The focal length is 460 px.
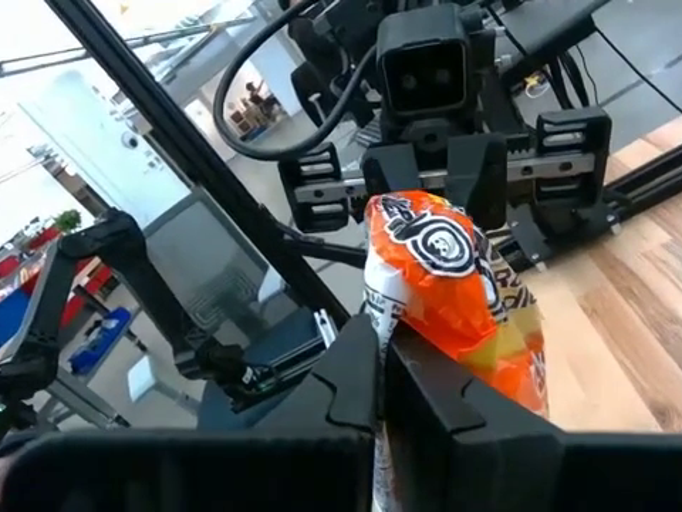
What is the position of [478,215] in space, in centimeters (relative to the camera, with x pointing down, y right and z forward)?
(-2.2, 7.5, 25.2)

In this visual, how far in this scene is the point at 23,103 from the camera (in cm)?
386.6

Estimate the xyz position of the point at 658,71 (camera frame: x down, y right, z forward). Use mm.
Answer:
(-1098, 1894, 2749)

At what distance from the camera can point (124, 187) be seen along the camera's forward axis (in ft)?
13.749

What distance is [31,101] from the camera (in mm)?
3886

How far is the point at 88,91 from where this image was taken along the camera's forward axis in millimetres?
4019

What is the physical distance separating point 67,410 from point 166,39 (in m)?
3.889

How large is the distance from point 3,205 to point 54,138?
0.738 metres

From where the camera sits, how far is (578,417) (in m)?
0.458

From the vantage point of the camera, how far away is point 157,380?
1.474 meters

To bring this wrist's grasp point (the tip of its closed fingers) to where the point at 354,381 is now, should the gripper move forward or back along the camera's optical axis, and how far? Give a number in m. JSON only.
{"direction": "back", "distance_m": 0.038}

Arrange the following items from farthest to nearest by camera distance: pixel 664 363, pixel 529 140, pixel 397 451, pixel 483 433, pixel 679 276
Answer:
pixel 679 276 > pixel 664 363 > pixel 529 140 > pixel 397 451 > pixel 483 433

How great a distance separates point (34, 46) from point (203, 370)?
4178 mm

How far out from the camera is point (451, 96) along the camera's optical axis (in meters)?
0.260

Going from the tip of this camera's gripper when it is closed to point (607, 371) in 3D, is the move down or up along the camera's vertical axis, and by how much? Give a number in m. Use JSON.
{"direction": "down", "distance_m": 0.101}

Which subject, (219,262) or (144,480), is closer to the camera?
(144,480)

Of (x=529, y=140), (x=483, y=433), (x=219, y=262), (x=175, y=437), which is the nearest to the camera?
(x=175, y=437)

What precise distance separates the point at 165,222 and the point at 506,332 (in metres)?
1.754

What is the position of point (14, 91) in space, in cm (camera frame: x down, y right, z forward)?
(-138.2, -274.4, 383.5)

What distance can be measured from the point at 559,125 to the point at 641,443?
0.822 feet

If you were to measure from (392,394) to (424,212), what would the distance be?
43 millimetres

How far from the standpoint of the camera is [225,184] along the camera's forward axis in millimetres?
646

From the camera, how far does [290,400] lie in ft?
0.215

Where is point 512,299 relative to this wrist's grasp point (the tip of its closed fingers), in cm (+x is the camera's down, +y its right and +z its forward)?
(-0.9, 3.1, 0.0)

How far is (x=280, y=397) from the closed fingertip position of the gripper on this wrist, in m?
0.793

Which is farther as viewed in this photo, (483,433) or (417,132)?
(417,132)
